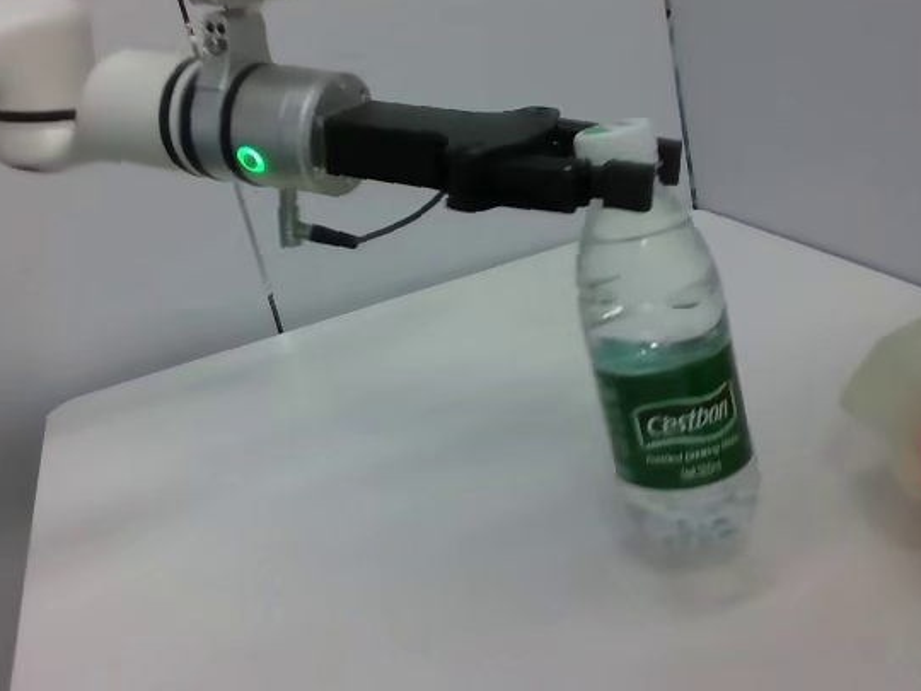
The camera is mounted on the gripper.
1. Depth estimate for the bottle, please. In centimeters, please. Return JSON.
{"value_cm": 42.6}
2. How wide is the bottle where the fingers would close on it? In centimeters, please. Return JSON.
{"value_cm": 5.7}
